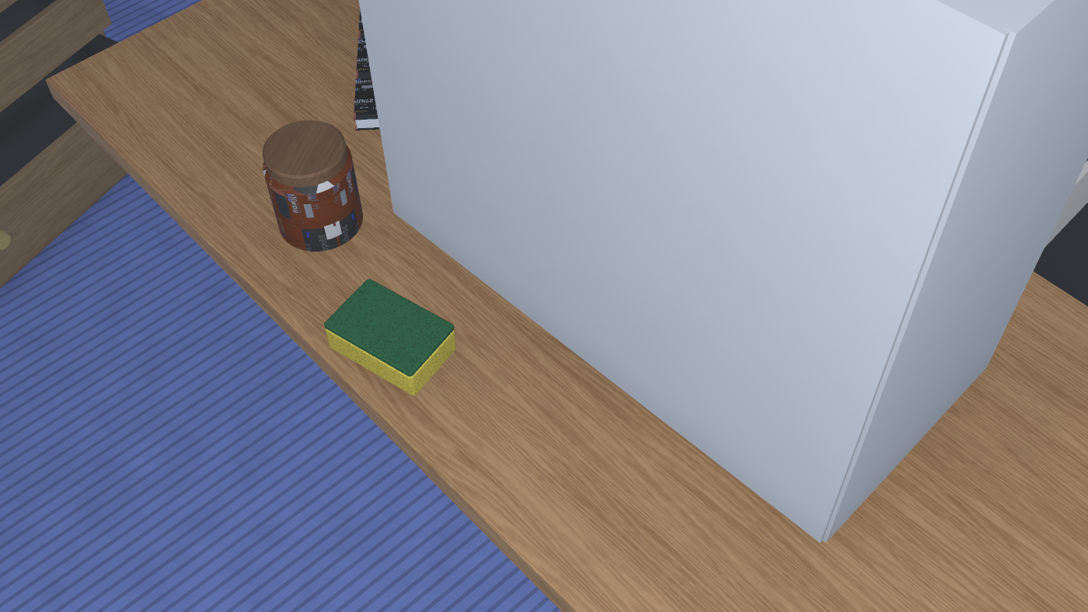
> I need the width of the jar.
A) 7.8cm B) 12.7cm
A) 7.8cm
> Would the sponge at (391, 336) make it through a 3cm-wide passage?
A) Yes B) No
B) No
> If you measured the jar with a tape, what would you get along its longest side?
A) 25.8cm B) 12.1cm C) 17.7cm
B) 12.1cm
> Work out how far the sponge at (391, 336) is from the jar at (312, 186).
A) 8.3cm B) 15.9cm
B) 15.9cm
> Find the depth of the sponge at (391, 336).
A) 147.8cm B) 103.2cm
B) 103.2cm
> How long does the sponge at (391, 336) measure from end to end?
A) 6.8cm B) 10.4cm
B) 10.4cm
